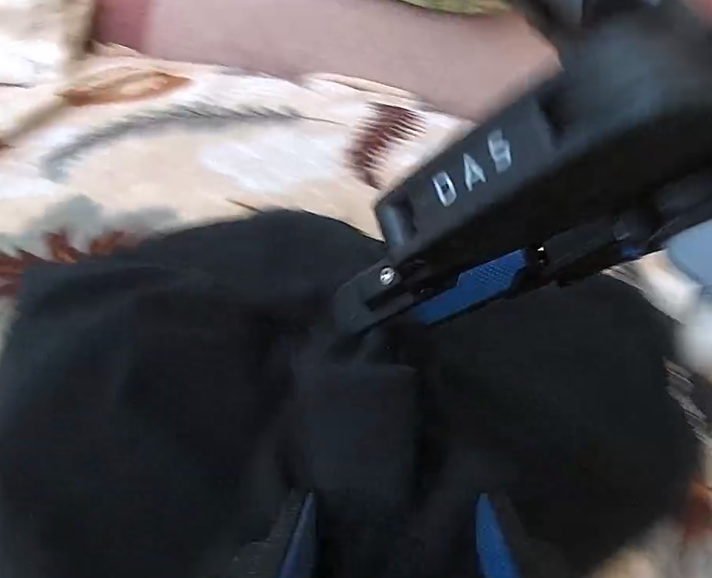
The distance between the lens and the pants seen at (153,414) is 13.3 centimeters.
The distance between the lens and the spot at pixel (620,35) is 7.1 centimeters.
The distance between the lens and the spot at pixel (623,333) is 25.6 centimeters.
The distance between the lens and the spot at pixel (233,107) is 40.5 centimeters.
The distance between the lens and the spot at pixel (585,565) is 15.9 centimeters.
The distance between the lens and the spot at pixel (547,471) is 18.2 centimeters.
